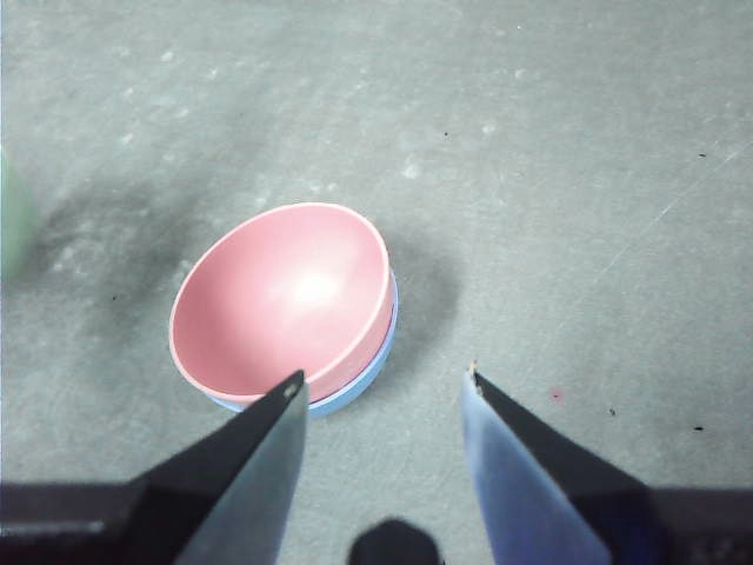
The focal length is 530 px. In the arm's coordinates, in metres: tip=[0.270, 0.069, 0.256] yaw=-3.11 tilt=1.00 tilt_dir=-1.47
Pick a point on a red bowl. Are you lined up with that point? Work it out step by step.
Red bowl: at (282, 300)
Where the gripper would land if lowered straight down: (421, 548)
Offset right in the image ≈ -0.102 m
Offset up in the image ≈ 0.171 m
Image right, in the arm's axes = (cos(yaw), sin(yaw)) = (cos(-3.11), sin(-3.11)) = (-1.000, -0.032)
Image up, in the arm's axes = (-sin(yaw), cos(yaw)) = (0.032, -1.000)
Move = offset right × image right + offset up × image up = -0.102 × (-1.000, -0.032) + 0.171 × (0.032, -1.000) = (0.107, -0.168) m
Target = tip + move = (0.270, 0.069) + (0.107, -0.168) = (0.377, -0.099) m
Distance to move = √(0.107² + (-0.168)²) = 0.199 m
Lined up (within 0.02 m)? 0.199 ≥ 0.02, so no
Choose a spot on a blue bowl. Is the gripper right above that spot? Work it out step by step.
Blue bowl: at (365, 377)
Where the gripper would land if lowered straight down: (421, 548)
Offset right in the image ≈ -0.029 m
Offset up in the image ≈ 0.084 m
Image right, in the arm's axes = (cos(yaw), sin(yaw)) = (cos(-3.11), sin(-3.11)) = (-1.000, -0.032)
Image up, in the arm's axes = (-sin(yaw), cos(yaw)) = (0.032, -1.000)
Move = offset right × image right + offset up × image up = -0.029 × (-1.000, -0.032) + 0.084 × (0.032, -1.000) = (0.032, -0.083) m
Target = tip + move = (0.270, 0.069) + (0.032, -0.083) = (0.302, -0.014) m
Distance to move = √(0.032² + (-0.083)²) = 0.089 m
Lined up (within 0.02 m)? 0.089 ≥ 0.02, so no
